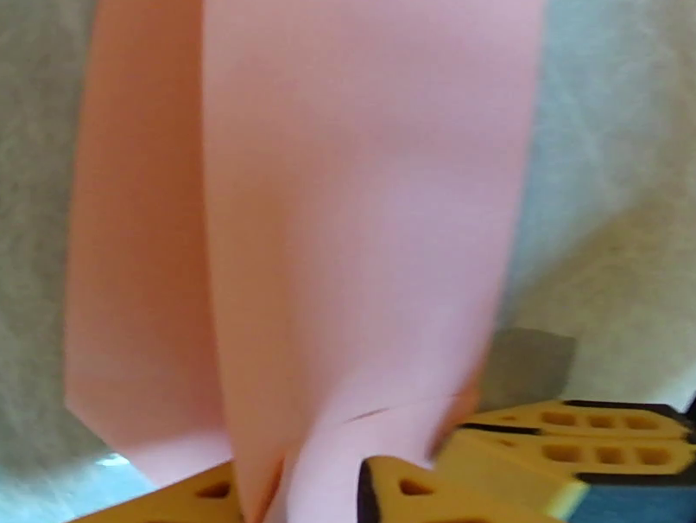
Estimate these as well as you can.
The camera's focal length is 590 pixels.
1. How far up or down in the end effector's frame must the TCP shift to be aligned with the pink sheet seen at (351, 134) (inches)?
up by 1.6 inches
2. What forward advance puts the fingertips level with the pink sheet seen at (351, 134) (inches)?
1.6 inches
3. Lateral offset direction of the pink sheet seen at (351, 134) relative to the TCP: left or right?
right
